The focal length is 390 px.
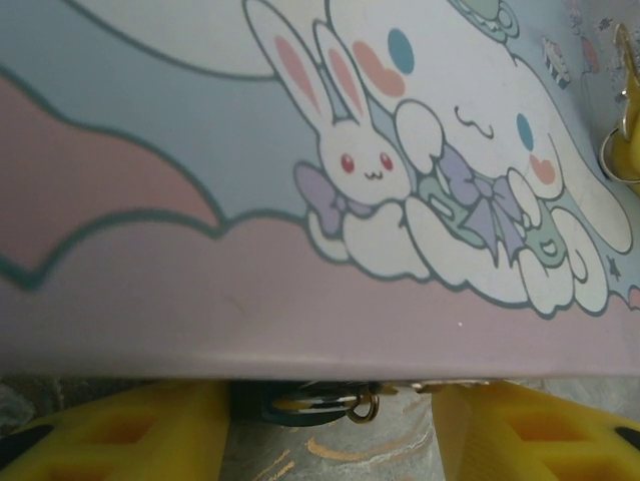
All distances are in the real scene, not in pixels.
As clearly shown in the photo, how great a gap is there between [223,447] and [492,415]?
0.06m

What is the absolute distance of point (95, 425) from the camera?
6.7 centimetres

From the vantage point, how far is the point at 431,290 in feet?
0.20

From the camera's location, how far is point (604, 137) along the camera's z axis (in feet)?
0.35

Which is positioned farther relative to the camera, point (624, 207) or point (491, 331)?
point (624, 207)

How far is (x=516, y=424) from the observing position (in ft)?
0.23

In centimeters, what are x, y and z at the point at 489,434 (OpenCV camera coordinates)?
(2.7, 3.1, 6.2)

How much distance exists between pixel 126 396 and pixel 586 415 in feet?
0.27

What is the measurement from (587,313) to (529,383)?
0.415 feet

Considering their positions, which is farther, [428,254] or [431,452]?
[431,452]

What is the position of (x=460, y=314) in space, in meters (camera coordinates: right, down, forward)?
(0.022, 0.012, 0.061)

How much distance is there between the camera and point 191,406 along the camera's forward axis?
0.234 ft

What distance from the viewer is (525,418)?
0.228 ft

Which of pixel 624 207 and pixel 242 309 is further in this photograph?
pixel 624 207

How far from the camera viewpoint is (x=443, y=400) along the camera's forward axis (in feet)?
0.28

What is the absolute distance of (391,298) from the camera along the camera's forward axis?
57 mm

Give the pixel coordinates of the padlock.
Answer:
(305, 406)
